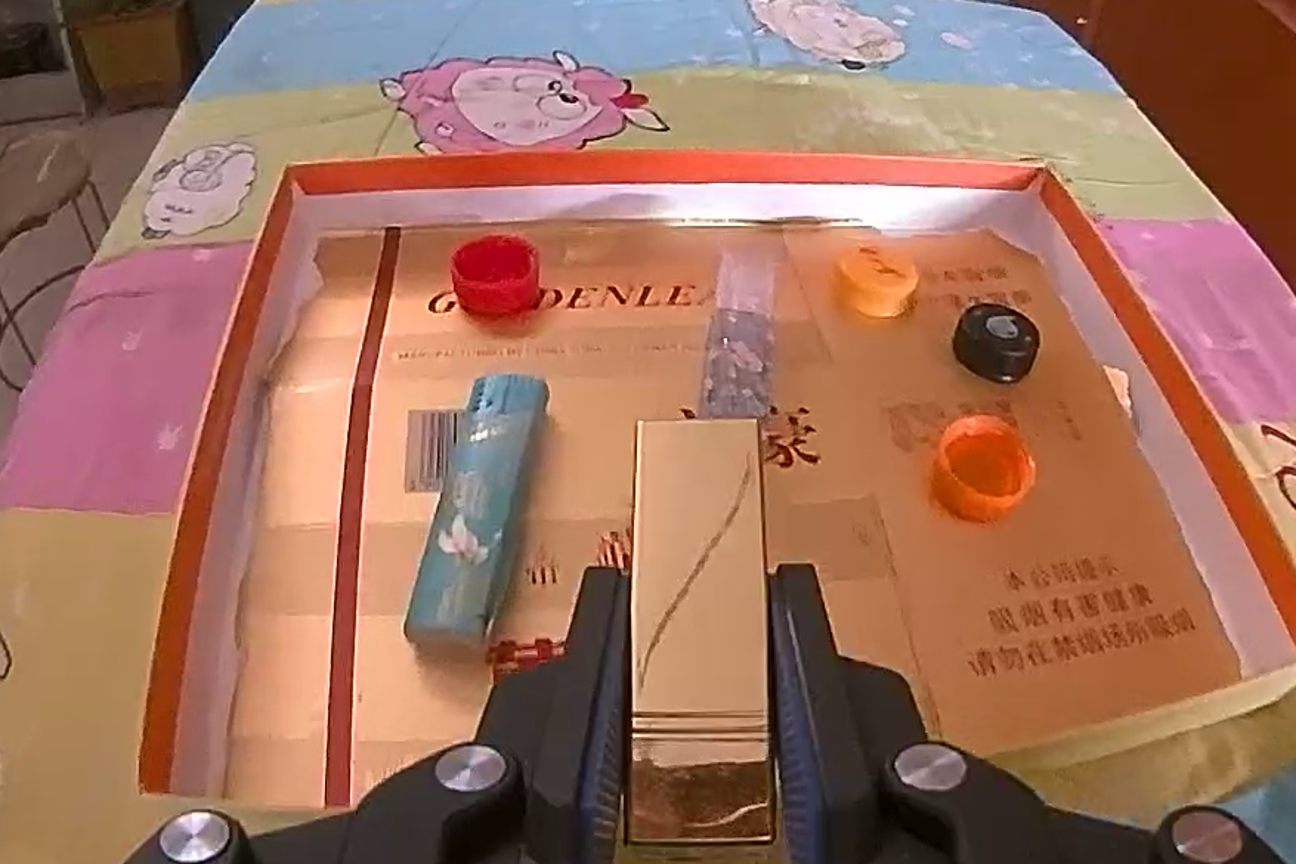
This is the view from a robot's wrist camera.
the gold bar-shaped box located at (699, 582) width (inches): 0.7
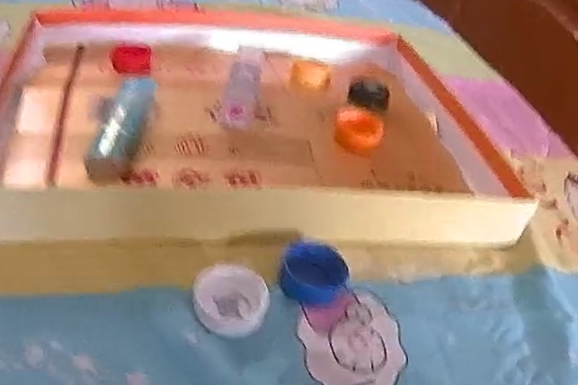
the blue cap located at (312, 271) width (inches): 1.2
